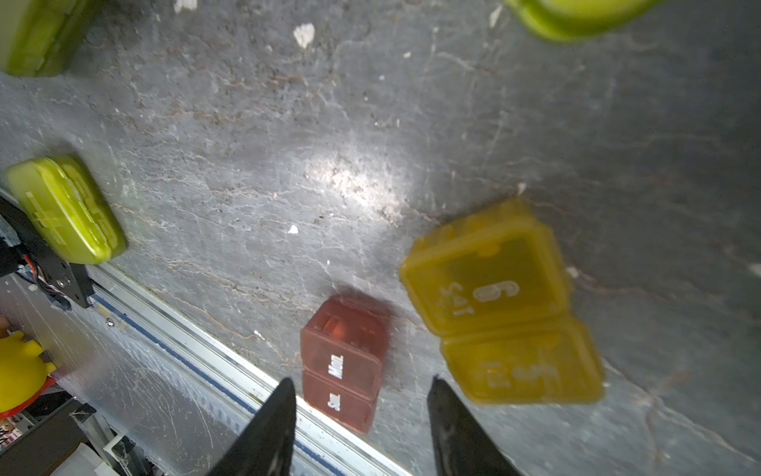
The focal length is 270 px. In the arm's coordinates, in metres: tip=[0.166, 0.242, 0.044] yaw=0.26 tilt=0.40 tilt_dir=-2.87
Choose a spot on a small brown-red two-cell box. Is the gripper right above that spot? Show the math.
Small brown-red two-cell box: pixel (341, 361)
Going straight down, the gripper lands at: (398, 320)
Gap right in the picture ≈ -0.020 m
Gap up in the picture ≈ -0.013 m
Picture right, in the arm's axes = (cos(yaw), sin(yaw)) = (cos(0.26), sin(0.26)) = (0.966, 0.257)
Picture up, in the arm's axes = (-sin(yaw), cos(yaw)) = (-0.257, 0.966)
Move = gap right · picture right + gap up · picture up = -0.020 · (0.966, 0.257) + (-0.013) · (-0.257, 0.966) = (-0.016, -0.018) m
Target = tip + move = (0.166, 0.242) + (-0.016, -0.018) = (0.150, 0.224) m
Distance to move = √((-0.016)² + (-0.018)²) = 0.024 m
Lined up (within 0.02 m)? 0.024 ≥ 0.02, so no
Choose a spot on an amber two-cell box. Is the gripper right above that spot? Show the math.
Amber two-cell box: pixel (494, 304)
Going straight down, the gripper lands at: (398, 320)
Gap right in the picture ≈ 0.034 m
Gap up in the picture ≈ 0.038 m
Picture right, in the arm's axes = (cos(yaw), sin(yaw)) = (cos(0.26), sin(0.26)) = (0.966, 0.257)
Picture up, in the arm's axes = (-sin(yaw), cos(yaw)) = (-0.257, 0.966)
Move = gap right · picture right + gap up · picture up = 0.034 · (0.966, 0.257) + 0.038 · (-0.257, 0.966) = (0.023, 0.045) m
Target = tip + move = (0.166, 0.242) + (0.023, 0.045) = (0.189, 0.287) m
Distance to move = √(0.023² + 0.045²) = 0.051 m
Lined up (within 0.02 m)? 0.051 ≥ 0.02, so no
